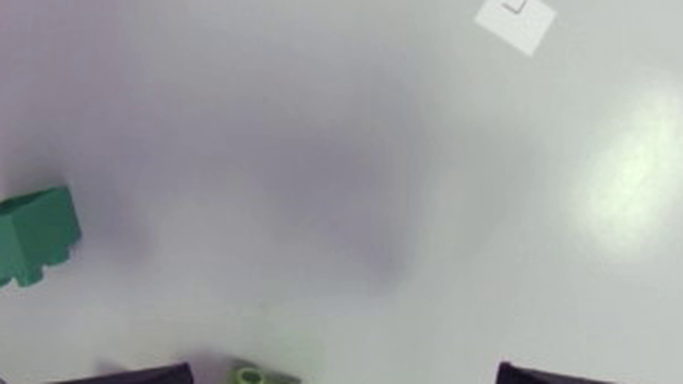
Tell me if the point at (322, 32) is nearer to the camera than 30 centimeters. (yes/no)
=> Yes
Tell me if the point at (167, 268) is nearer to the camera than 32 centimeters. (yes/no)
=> Yes
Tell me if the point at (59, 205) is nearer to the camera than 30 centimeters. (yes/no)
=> Yes
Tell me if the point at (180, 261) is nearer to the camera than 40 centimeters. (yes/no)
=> Yes
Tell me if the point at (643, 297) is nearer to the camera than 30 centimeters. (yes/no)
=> Yes
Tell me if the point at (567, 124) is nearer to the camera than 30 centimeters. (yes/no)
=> Yes
